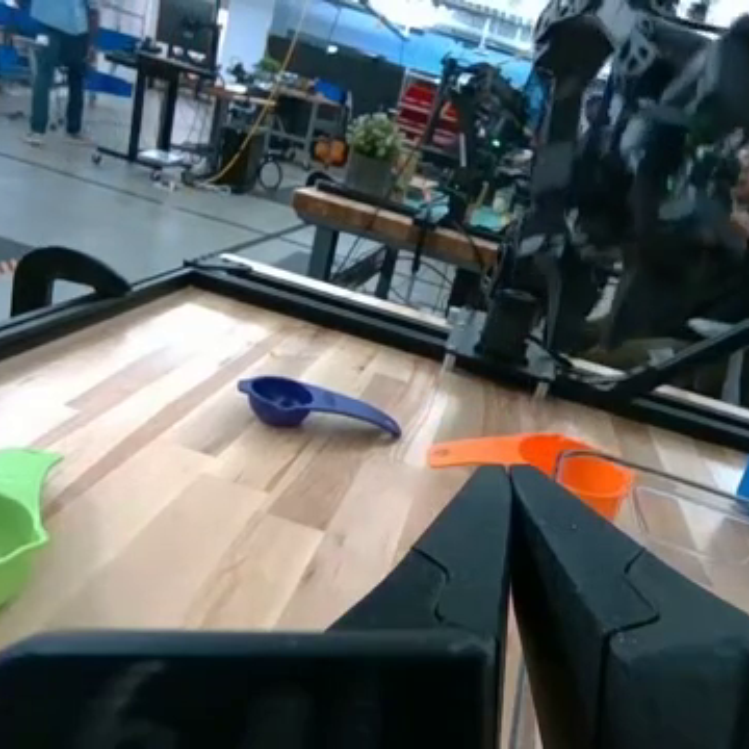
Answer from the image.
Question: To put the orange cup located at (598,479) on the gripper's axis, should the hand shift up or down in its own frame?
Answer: down

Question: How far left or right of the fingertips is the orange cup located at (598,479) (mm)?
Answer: right: 93 mm

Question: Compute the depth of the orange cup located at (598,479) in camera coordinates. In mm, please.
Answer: 478 mm

